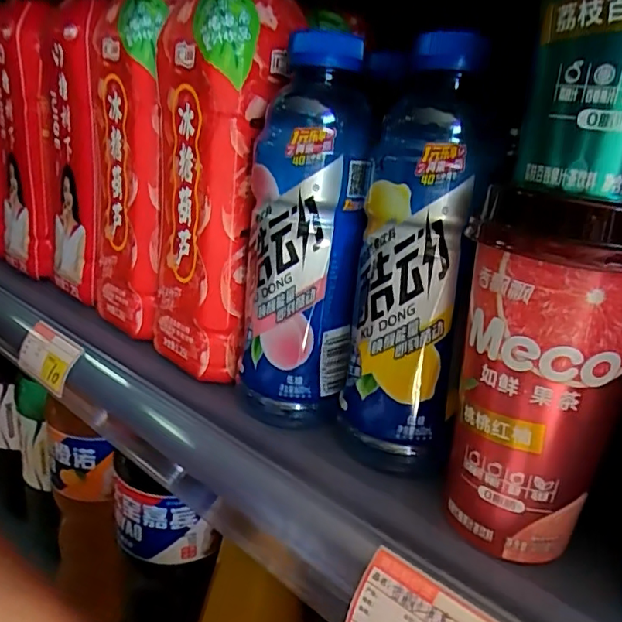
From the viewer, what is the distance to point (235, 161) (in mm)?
322

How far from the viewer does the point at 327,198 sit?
0.285m

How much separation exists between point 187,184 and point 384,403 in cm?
17.7

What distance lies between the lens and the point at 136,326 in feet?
1.350

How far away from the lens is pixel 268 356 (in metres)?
0.316

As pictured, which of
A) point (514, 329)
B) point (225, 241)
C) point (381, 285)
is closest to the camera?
point (514, 329)

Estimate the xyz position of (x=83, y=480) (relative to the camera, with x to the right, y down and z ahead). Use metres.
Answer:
(-0.218, 0.162, 0.529)

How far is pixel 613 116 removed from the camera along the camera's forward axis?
0.181 metres

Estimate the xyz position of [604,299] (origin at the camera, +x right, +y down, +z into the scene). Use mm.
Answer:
(101, -4, 191)

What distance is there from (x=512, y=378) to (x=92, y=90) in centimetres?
35.9

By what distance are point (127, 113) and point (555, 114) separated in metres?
0.282

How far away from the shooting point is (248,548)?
28.2cm

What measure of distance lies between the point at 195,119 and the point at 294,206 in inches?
3.55

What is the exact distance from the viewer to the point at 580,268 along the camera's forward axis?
0.188 meters

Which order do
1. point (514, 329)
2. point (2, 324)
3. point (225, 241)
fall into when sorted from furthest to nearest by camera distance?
point (2, 324)
point (225, 241)
point (514, 329)

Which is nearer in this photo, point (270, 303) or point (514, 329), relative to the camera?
point (514, 329)

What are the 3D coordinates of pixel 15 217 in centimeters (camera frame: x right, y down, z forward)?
(-27.4, -8.7, 51.1)

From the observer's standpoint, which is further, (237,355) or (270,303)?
(237,355)

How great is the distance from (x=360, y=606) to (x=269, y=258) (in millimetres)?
173

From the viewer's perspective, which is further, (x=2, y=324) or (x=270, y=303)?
(x=2, y=324)

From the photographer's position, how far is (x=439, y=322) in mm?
263

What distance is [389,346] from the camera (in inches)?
10.79

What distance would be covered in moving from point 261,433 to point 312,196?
0.134m
